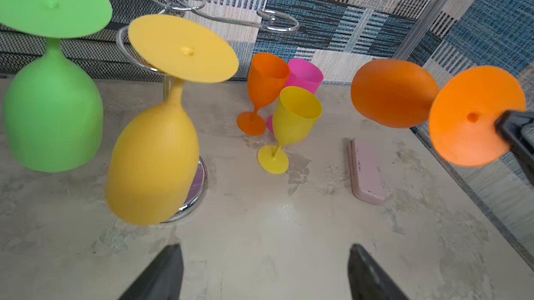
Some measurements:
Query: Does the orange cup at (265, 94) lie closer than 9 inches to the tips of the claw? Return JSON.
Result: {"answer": false}
